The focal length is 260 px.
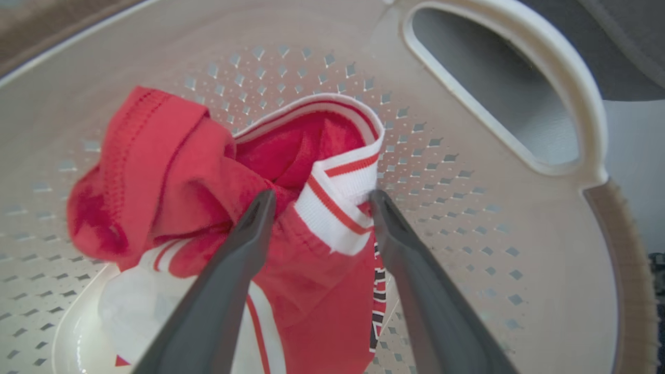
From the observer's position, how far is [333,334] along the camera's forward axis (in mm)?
148

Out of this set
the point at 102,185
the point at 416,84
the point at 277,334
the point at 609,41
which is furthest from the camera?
the point at 609,41

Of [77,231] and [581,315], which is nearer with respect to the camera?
[77,231]

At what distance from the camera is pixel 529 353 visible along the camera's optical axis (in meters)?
0.115

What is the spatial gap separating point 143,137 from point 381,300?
16.3cm

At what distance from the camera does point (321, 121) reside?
12.2 centimetres

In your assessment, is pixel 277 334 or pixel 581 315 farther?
pixel 277 334

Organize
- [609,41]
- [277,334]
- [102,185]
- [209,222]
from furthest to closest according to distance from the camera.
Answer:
1. [609,41]
2. [277,334]
3. [209,222]
4. [102,185]

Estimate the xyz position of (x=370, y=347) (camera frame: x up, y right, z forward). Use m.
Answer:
(-0.108, 0.024, 0.160)

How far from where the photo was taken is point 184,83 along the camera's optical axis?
11.3 cm

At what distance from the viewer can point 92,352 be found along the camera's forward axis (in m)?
0.160

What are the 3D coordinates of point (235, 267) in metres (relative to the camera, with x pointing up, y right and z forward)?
(-0.024, -0.027, 0.069)

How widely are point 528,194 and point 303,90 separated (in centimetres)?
12.9

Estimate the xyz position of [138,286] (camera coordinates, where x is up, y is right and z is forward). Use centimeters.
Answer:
(-6.8, -12.3, 15.5)

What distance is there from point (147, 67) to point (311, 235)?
92 millimetres

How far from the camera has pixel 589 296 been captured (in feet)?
0.337

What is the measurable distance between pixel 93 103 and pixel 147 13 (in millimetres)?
39

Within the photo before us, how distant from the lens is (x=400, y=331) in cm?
18.5

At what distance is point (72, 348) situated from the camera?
0.153 m

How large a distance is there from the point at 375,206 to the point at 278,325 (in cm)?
9.6

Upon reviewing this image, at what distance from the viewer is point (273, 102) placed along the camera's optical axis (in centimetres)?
15.3

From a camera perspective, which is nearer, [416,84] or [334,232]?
[334,232]

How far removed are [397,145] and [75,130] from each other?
0.509 feet
